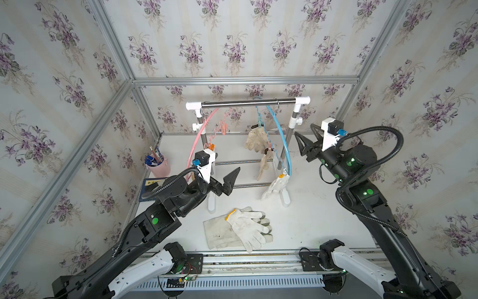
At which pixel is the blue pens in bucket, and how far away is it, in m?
(156, 159), 0.978 m
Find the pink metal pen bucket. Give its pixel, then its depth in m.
(164, 166), 0.937 m
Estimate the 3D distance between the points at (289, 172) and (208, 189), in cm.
33.4
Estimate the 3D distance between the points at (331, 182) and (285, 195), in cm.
36.1
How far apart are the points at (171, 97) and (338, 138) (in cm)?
92.6
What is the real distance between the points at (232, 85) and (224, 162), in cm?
44.5
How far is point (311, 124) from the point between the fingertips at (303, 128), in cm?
3.2
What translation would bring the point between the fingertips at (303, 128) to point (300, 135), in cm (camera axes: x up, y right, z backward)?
-2.6, -2.1, 3.5
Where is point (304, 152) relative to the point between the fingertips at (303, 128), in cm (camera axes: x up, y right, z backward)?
-8.1, -1.0, 4.5
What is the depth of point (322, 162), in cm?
54.4
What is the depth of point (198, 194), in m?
0.492
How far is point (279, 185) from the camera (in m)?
0.843
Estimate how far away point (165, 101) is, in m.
1.084
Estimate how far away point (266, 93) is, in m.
1.070
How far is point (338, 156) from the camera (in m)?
0.520
